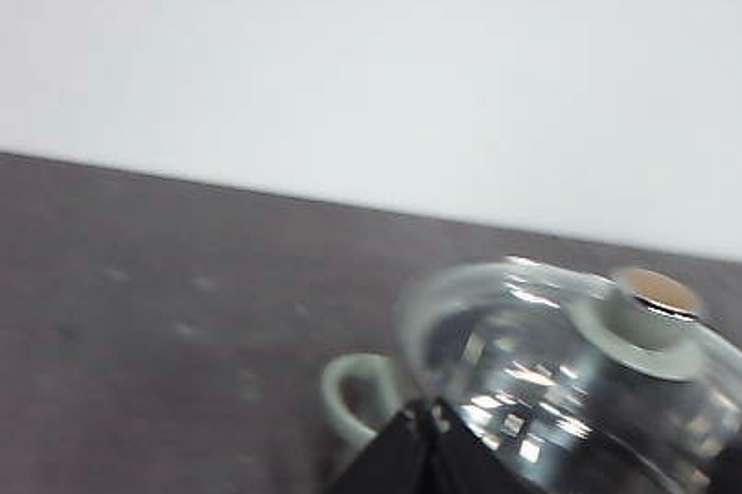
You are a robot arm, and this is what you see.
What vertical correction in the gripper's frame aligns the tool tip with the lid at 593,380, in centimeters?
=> down 14.0
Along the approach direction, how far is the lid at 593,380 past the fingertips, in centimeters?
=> 27.0
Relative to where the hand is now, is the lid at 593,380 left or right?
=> right
